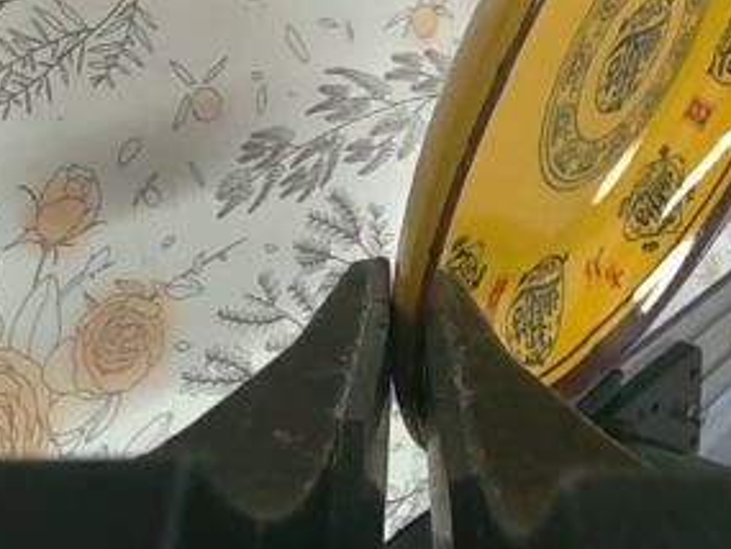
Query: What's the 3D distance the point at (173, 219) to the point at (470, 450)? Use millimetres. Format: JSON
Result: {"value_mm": 192}
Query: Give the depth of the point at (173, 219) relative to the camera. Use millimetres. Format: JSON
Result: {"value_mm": 264}
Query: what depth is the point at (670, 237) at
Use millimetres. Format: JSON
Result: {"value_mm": 218}
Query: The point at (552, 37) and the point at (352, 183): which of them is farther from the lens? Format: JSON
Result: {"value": "point at (352, 183)"}
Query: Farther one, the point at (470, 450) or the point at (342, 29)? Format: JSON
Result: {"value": "point at (342, 29)"}
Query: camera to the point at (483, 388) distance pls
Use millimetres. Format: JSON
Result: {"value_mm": 98}
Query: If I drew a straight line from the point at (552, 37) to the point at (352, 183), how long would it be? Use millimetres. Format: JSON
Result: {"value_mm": 164}
